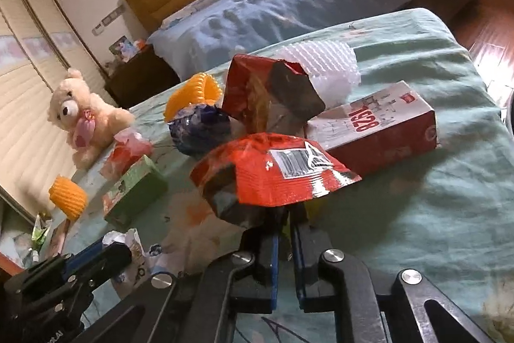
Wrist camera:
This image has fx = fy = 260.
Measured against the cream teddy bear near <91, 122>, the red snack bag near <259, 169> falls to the right in the image.
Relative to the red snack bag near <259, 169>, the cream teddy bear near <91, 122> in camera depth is farther.
